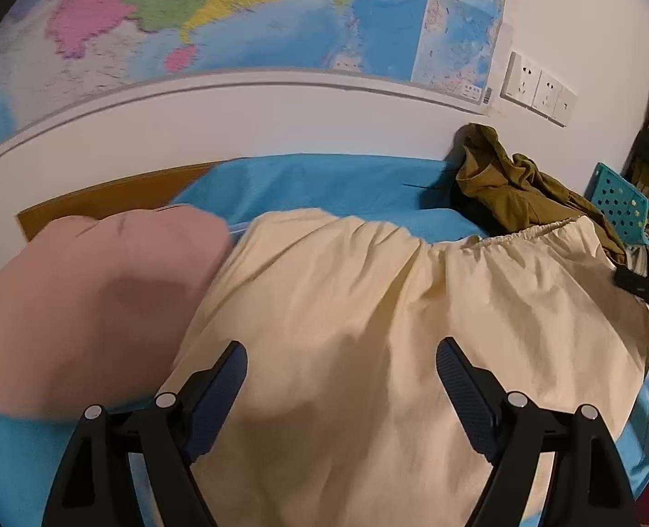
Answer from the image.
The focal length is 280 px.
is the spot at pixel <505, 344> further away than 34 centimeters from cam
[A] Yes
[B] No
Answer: B
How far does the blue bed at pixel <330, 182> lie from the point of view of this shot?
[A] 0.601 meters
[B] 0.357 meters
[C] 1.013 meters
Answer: B
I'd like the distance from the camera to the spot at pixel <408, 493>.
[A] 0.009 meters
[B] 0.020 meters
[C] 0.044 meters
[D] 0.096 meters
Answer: D
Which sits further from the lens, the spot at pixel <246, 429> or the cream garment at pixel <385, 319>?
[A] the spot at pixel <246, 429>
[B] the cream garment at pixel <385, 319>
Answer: B
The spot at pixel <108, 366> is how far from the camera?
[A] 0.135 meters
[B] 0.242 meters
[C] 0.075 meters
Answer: A
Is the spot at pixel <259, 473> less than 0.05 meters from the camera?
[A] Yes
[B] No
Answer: B
